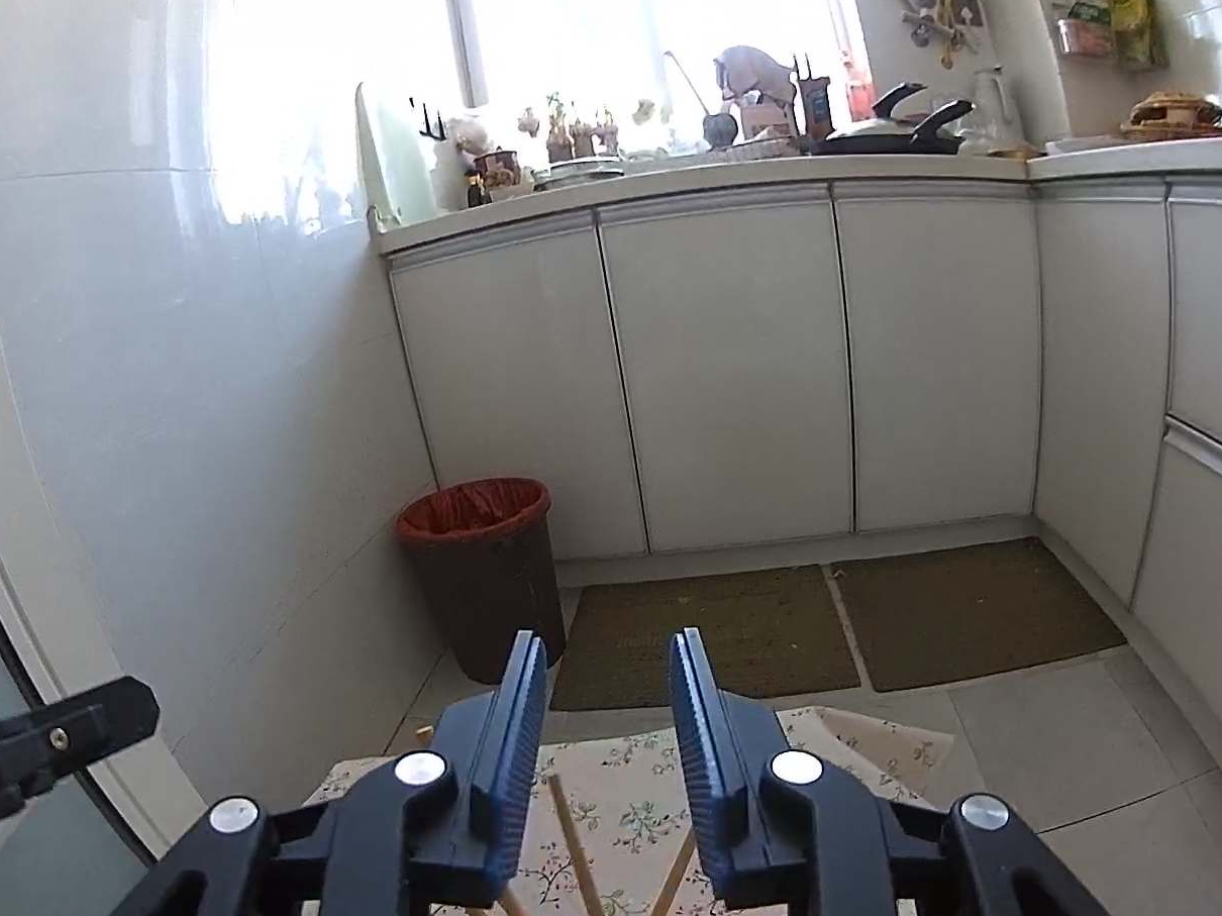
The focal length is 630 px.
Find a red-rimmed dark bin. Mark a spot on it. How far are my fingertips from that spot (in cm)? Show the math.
Where the fingertips would meet: at (613, 671), depth ≈ 12.9 cm
Red-rimmed dark bin: at (476, 539), depth ≈ 91.8 cm
Forward = object depth − fingertip depth = 91.8 − 12.9 = 78.9 cm
Right of the fingertips ≈ -19.9 cm
Down from the fingertips ≈ 2.4 cm
Straight-line distance = √(forward² + right² + down²) = √(78.9² + (-19.9)² + 2.4²) = 81.4 cm
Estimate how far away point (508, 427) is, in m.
1.15
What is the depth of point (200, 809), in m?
0.40
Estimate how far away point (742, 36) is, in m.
1.31
